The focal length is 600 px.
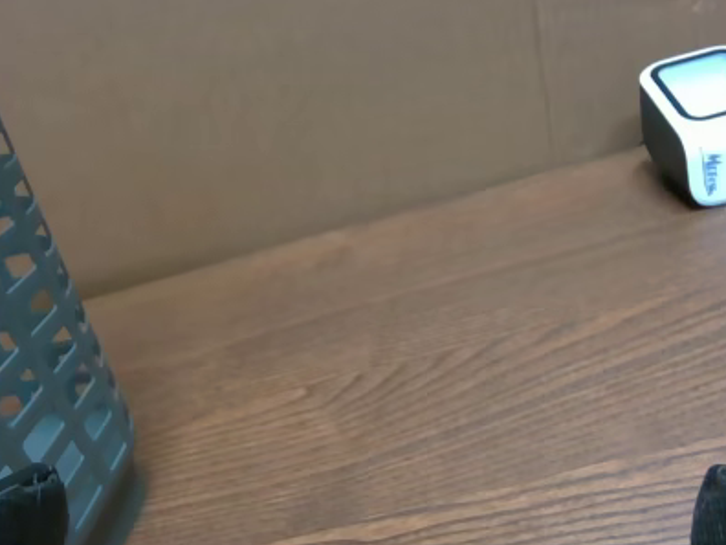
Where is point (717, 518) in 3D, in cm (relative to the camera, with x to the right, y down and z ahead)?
(4.9, 3.4, 7.9)

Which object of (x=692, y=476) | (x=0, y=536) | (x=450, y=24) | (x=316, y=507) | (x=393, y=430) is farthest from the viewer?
(x=450, y=24)

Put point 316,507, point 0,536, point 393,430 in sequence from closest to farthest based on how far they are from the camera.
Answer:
point 0,536 → point 316,507 → point 393,430

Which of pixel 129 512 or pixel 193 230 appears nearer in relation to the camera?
pixel 129 512

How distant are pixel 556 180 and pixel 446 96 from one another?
13.7 centimetres

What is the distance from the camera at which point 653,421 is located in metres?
0.30

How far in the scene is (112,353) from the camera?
539 mm

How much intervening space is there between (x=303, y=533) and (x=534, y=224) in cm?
33.4

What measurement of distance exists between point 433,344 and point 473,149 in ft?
0.89

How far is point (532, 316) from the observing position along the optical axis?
410 mm

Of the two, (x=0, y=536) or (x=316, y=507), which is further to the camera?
(x=316, y=507)

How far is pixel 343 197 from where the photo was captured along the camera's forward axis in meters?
0.63

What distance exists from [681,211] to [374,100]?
0.970 ft

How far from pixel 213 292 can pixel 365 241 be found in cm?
15.8

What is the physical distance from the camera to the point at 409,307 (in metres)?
0.46

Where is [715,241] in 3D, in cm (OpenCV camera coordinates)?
(25.4, -2.2, 42.3)

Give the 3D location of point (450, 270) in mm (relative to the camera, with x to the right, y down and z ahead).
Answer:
(72, -1, 494)

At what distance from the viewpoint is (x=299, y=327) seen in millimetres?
483

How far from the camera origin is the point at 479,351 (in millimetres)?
392

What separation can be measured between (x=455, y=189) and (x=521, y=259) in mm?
173

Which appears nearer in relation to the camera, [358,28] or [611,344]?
[611,344]

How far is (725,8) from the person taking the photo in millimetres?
551

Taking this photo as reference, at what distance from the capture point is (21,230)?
287 millimetres
